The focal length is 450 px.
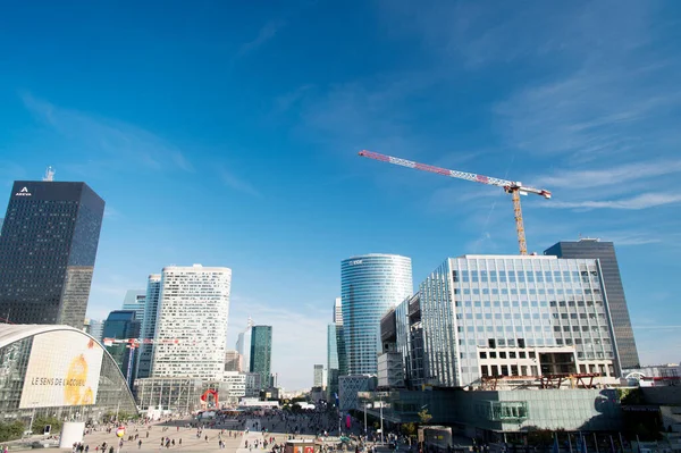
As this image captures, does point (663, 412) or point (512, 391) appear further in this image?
point (512, 391)

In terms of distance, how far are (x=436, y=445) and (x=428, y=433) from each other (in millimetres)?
3952

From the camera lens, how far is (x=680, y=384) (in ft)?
207

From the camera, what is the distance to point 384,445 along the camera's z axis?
244ft

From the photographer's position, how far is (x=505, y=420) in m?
69.7

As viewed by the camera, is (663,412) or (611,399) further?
(611,399)

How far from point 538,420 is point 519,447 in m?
6.34

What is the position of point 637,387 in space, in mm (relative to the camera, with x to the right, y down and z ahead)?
(46582, 25295, 71312)

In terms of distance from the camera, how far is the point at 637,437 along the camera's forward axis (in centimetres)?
5706

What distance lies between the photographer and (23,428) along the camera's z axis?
78.5 metres

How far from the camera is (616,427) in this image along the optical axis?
2763 inches

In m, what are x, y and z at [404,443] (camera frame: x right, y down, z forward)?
(10.78, 36.44, 76.38)

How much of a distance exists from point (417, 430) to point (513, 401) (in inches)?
685

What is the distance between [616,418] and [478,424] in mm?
21088

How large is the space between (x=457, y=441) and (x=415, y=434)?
406 inches

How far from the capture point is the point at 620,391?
71688mm

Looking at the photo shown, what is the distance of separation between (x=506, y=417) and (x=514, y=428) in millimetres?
2125

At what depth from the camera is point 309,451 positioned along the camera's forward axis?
52531 millimetres

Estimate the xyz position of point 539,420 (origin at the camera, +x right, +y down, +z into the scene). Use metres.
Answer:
(30.82, 30.03, 70.31)

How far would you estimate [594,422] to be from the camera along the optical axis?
70500 millimetres
